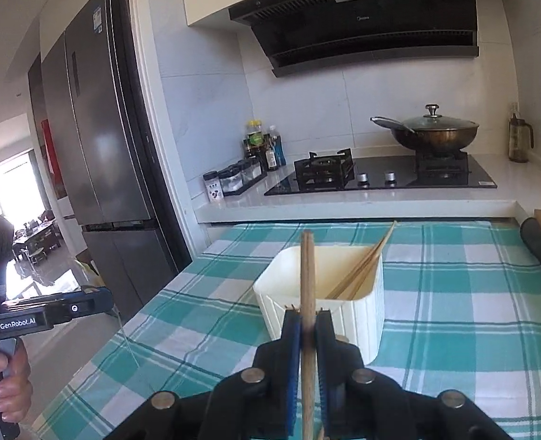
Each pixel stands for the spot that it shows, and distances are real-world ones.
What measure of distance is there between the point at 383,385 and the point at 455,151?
95.3 centimetres

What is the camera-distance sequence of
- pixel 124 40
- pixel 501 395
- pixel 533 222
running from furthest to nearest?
pixel 124 40
pixel 533 222
pixel 501 395

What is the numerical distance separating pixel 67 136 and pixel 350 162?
1.384 meters

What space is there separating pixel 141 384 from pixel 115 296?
1.455 m

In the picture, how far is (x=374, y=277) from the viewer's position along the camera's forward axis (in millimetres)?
348

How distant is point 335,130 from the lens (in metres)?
1.260

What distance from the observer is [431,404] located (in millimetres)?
60

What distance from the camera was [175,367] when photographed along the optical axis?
0.429m

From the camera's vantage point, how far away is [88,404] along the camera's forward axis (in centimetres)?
36.2

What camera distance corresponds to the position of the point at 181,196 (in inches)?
38.65

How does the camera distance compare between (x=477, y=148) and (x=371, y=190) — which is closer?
(x=371, y=190)

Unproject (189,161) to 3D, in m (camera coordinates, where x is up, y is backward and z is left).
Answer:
(0.210, -1.012, 0.295)

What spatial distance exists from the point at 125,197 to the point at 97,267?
0.780 m

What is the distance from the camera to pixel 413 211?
689mm

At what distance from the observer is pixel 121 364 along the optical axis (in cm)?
45.2

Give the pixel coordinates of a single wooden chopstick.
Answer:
[309, 283]

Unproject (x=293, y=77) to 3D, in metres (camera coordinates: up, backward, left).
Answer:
(0.665, -1.238, -0.088)

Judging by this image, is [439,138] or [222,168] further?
[222,168]
